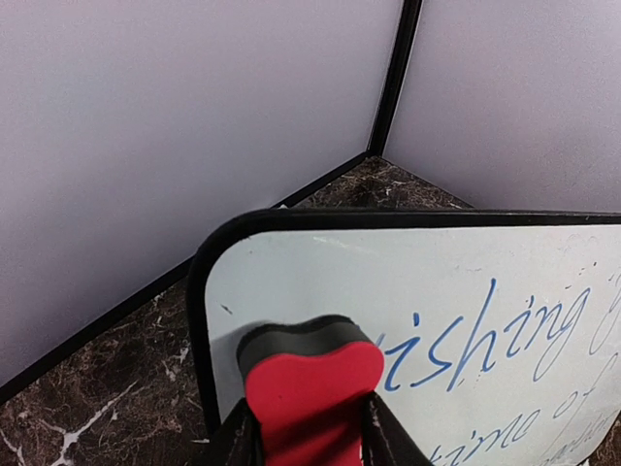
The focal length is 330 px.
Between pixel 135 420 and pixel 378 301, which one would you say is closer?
pixel 378 301

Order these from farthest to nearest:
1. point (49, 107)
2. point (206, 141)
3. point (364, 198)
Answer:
point (364, 198) > point (206, 141) > point (49, 107)

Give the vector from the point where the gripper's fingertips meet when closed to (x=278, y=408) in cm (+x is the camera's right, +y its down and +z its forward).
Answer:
(-0.9, -0.9, -1.4)

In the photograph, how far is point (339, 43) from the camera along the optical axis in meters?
0.481

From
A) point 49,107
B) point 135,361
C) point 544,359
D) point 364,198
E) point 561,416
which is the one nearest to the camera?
point 544,359

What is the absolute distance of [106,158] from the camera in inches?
11.10

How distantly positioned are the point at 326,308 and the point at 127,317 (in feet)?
1.131

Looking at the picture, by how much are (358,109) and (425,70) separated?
18.4cm

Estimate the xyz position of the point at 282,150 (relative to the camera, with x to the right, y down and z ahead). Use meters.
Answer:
(-0.031, -0.133, 0.519)

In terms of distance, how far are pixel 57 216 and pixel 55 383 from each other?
184mm

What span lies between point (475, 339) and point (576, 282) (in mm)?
70

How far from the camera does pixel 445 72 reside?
60.8 cm

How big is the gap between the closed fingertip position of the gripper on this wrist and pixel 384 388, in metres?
0.035

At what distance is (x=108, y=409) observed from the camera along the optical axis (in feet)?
0.879

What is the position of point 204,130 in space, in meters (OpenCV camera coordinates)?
(-0.116, -0.123, 0.371)

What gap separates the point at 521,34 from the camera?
0.461 metres

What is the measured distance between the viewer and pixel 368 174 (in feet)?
2.195

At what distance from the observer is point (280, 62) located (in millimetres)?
407

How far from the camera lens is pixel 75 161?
0.832 feet

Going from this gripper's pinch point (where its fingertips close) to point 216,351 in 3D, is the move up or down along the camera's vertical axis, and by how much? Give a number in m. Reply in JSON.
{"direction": "up", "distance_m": 0.019}

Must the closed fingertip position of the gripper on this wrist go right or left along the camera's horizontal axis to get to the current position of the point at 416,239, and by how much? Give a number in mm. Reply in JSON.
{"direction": "right", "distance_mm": 33}

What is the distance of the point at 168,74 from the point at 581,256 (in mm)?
361

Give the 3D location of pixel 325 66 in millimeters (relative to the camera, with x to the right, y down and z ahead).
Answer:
(37, -269, 487)

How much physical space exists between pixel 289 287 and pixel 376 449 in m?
0.050

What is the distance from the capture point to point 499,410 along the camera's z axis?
0.448ft

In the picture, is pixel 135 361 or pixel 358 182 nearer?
pixel 135 361
